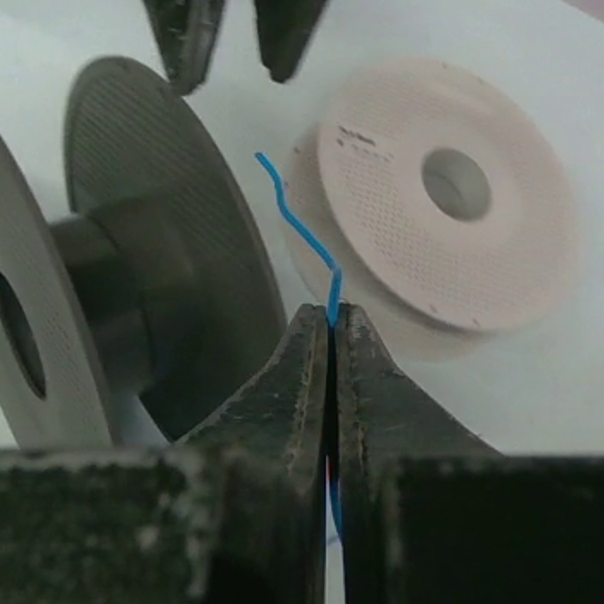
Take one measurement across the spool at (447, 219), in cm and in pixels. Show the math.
Actual span ≈ 19.0 cm
Edges: (358, 74), (515, 328)
Apparent span = √((515 - 358)² + (328 - 74)²) = 299 px
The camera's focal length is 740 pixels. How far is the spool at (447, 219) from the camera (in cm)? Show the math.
Distance from the camera = focal length × actual span / apparent span = 740 × 19.0 / 299 = 47.0 cm
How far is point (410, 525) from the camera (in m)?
0.03
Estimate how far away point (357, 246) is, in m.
0.43
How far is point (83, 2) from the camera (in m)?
0.49
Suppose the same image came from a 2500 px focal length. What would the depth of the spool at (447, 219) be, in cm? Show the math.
Distance from the camera = focal length × actual span / apparent span = 2500 × 19.0 / 299 = 158.9 cm
